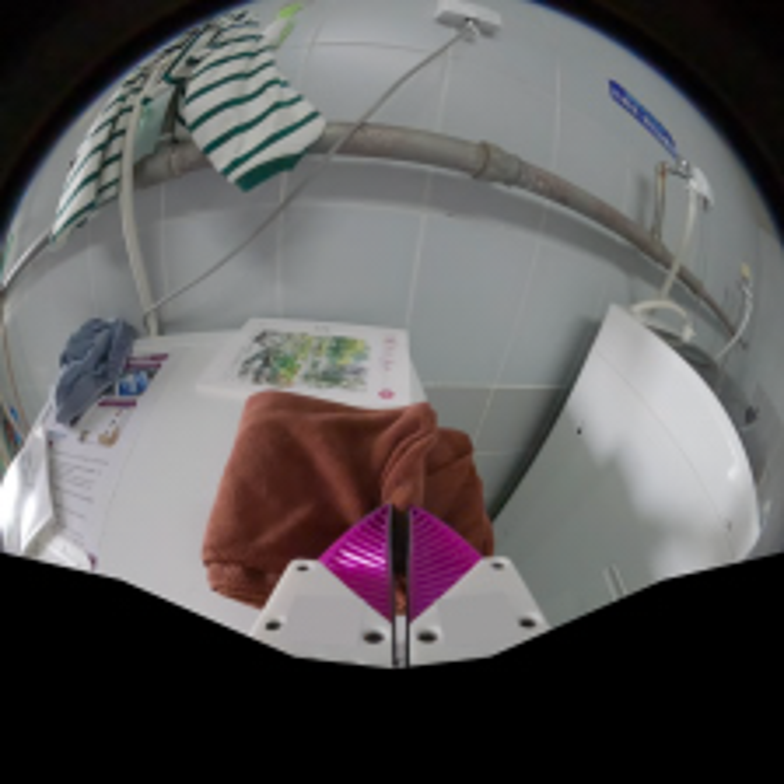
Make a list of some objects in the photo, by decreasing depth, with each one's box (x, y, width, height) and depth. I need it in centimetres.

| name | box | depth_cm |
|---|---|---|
| white illustrated book | [200, 318, 213, 92] | 34.9 |
| gray pipe | [4, 122, 731, 210] | 26.7 |

